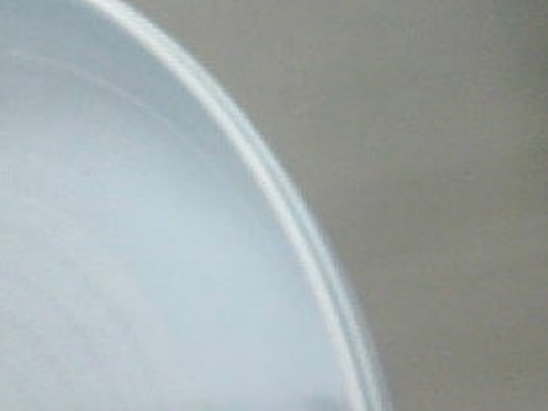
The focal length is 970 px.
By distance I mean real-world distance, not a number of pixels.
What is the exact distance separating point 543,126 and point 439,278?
35.9cm

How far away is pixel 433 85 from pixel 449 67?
0.166 ft

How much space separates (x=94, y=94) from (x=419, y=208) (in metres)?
1.366

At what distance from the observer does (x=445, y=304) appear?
137.8 cm

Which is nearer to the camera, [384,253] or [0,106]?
[0,106]

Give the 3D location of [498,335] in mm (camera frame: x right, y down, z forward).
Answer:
(313, 183, 1327)

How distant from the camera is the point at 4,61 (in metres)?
0.189

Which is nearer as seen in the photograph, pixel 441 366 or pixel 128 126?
pixel 128 126

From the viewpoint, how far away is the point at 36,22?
0.167m

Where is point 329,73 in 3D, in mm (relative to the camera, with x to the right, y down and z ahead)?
(102, -240, 1764)

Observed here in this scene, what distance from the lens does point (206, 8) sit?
1.944 meters

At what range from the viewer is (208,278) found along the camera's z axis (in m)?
0.168

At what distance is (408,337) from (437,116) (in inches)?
18.13

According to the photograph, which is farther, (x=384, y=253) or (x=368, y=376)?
(x=384, y=253)

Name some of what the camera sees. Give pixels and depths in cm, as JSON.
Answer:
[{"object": "pale bluish-white plate", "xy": [18, 374], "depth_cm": 19.2}]

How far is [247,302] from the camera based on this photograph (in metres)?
0.159

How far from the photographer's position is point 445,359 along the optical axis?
132.1cm

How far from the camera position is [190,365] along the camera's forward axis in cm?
17.5
